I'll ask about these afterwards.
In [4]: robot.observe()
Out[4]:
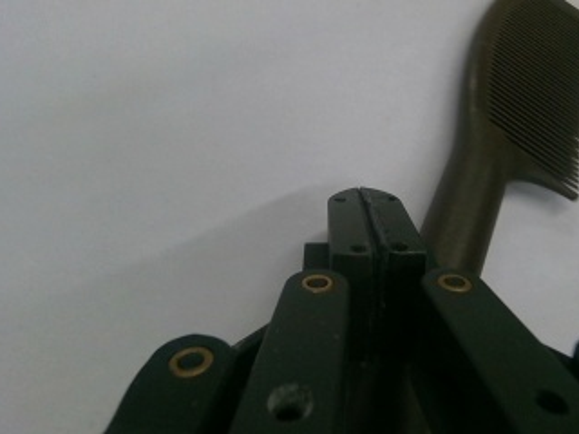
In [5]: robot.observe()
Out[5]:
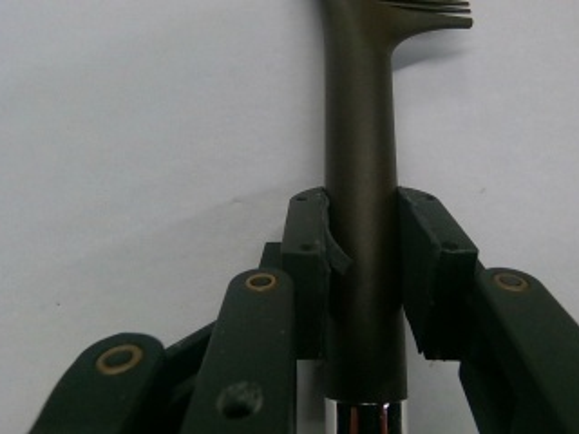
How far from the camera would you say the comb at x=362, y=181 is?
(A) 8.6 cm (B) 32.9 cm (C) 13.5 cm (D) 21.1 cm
A
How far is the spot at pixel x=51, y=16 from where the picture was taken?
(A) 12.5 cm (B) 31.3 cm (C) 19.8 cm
A
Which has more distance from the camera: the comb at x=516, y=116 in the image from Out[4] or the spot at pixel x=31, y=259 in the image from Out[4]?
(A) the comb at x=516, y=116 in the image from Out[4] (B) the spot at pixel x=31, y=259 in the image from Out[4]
A
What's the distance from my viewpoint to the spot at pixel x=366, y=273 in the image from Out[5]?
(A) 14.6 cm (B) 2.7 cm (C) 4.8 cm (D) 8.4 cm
D
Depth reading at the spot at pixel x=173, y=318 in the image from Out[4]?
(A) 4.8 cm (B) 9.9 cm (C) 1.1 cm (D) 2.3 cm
B
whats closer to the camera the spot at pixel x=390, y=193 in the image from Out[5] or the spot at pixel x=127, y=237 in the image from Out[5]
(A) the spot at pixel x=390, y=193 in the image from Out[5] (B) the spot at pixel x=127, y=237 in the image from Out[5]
A
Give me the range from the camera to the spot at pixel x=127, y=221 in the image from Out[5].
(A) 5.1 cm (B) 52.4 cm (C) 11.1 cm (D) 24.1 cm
C
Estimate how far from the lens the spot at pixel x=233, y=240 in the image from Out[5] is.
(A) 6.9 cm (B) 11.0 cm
B
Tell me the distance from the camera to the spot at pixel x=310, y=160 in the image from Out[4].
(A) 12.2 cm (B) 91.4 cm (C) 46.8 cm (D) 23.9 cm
A
